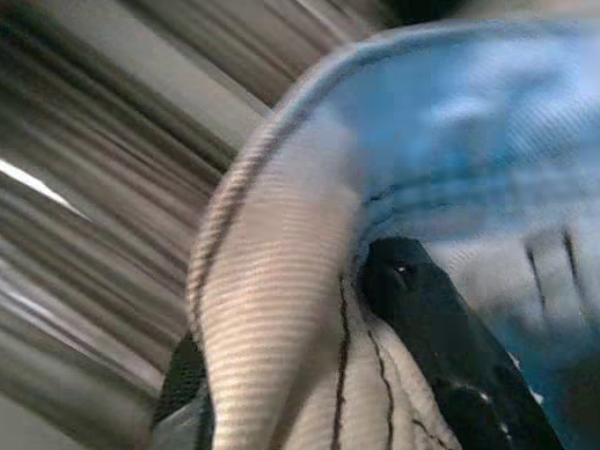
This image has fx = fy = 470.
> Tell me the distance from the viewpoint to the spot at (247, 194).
The depth is 2.5 inches.
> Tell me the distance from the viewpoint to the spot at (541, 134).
The depth is 3.8 inches.
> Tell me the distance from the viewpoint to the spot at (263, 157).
The depth is 2.7 inches.
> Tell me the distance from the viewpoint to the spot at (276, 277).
The depth is 2.4 inches.
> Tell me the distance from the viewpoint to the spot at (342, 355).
The depth is 2.5 inches.
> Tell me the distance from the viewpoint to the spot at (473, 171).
The depth is 3.8 inches.
